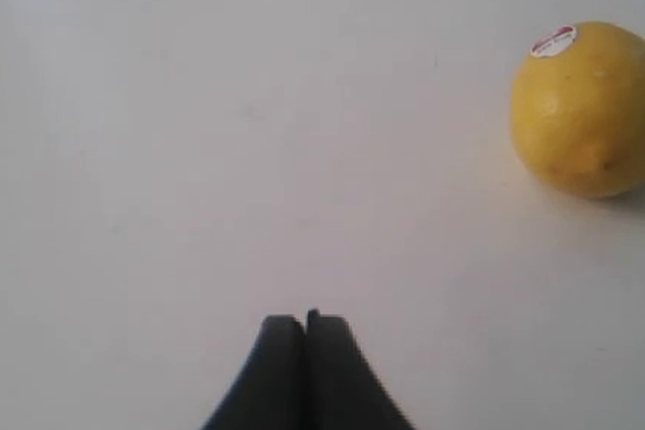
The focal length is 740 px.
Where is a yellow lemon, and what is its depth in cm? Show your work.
Location: (594, 119)
Edges: (595, 23), (595, 196)
Size in the image = 196 - 23 = 173 px
True size ≈ 5.9 cm
Distance = focal length × true size / size in the image = 740 × 5.9 / 173 = 25.2 cm
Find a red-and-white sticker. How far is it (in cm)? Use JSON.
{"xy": [555, 44], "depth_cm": 25.5}
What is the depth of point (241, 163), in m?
0.301
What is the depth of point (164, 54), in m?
0.354
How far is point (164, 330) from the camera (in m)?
0.252
